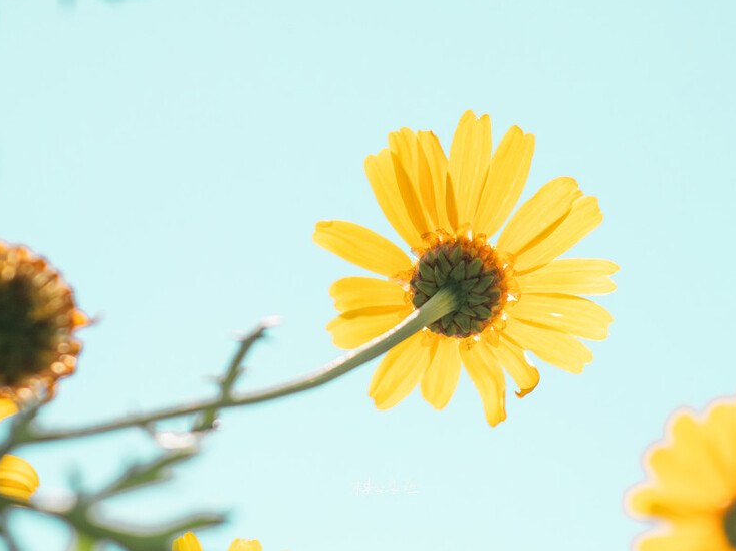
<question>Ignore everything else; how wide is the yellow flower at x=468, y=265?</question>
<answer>5.4 centimetres.</answer>
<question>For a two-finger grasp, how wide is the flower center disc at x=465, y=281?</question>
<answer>1.8 centimetres.</answer>
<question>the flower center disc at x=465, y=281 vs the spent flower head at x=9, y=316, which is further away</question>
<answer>The flower center disc.</answer>
